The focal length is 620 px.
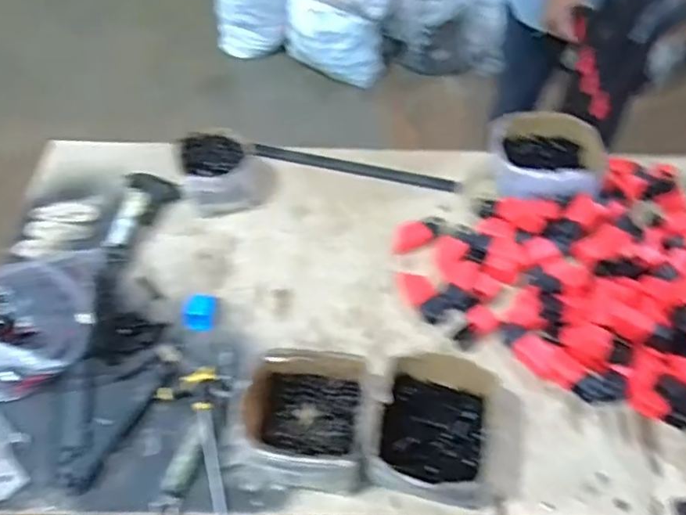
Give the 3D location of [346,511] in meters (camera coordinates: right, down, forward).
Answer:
(0.005, 0.297, 0.726)

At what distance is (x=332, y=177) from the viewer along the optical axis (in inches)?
42.48

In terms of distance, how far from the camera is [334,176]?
108.3 cm

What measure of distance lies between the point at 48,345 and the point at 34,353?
19 mm

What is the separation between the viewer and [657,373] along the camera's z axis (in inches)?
30.90

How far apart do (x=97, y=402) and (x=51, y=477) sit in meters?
0.099

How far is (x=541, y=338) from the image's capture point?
2.719ft

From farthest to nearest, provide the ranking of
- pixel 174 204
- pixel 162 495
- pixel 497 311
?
1. pixel 174 204
2. pixel 497 311
3. pixel 162 495

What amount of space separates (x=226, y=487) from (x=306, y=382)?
16.2 cm

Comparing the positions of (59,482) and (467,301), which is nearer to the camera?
(59,482)

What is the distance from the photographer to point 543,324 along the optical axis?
0.850 metres

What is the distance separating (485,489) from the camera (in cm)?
68.0

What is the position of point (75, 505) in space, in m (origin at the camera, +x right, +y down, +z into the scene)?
(-0.313, 0.289, 0.734)

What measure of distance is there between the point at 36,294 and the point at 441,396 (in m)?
0.542

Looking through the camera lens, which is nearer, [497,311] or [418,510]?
[418,510]

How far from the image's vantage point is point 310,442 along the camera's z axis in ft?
2.508

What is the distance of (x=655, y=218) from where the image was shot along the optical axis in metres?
1.007

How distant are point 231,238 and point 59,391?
1.070 ft

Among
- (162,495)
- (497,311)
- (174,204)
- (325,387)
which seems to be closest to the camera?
(162,495)

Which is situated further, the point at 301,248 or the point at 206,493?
the point at 301,248

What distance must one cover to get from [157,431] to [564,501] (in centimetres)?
49.6

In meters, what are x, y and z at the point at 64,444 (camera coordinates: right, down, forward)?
(-0.337, 0.227, 0.760)

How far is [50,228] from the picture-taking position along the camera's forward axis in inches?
39.28
